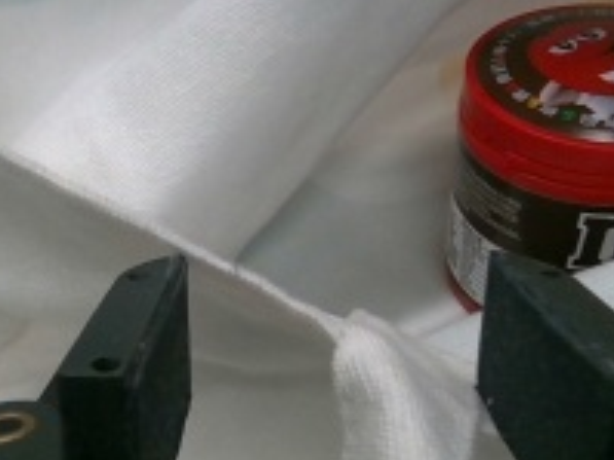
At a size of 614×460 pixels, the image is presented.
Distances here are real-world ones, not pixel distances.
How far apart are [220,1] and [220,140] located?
0.03 meters

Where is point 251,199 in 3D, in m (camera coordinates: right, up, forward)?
(-0.014, 0.008, 0.169)

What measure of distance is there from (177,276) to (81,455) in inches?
1.26

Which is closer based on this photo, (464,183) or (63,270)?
(63,270)

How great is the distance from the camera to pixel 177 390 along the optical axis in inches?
3.38

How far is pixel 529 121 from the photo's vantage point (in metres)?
0.15

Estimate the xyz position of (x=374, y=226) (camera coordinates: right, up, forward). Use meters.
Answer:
(0.023, 0.001, 0.232)

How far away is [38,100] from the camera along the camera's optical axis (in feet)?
0.55

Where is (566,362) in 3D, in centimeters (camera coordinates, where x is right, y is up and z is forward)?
(2.9, -1.5, 7.6)

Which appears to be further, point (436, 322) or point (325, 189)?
point (325, 189)

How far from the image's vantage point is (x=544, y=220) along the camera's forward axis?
0.538 ft

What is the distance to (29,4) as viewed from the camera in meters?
0.18

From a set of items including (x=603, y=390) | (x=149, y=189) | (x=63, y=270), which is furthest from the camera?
(x=149, y=189)

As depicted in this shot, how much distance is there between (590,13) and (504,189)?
0.06 m

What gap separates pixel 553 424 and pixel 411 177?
175 millimetres

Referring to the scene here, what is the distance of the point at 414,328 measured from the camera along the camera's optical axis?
0.20 m

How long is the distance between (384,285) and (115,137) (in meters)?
0.10

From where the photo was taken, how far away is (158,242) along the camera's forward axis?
0.11 meters

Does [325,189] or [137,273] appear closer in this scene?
[137,273]

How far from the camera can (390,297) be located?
212 mm

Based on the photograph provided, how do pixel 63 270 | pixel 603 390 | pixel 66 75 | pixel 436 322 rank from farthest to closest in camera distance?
1. pixel 436 322
2. pixel 66 75
3. pixel 63 270
4. pixel 603 390

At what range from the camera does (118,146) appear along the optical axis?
0.481ft

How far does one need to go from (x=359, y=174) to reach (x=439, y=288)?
0.192 ft
